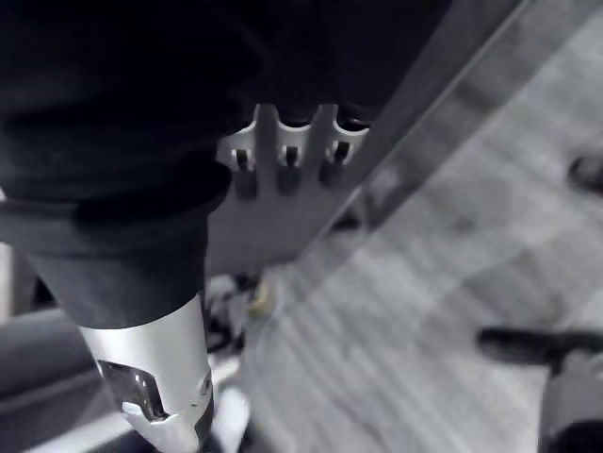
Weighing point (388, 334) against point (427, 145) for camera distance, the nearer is point (427, 145).
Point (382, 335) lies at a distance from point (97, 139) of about 0.69 m.
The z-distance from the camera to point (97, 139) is 0.04 m.
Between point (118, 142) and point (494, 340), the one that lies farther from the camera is point (494, 340).
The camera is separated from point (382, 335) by 0.64 m.
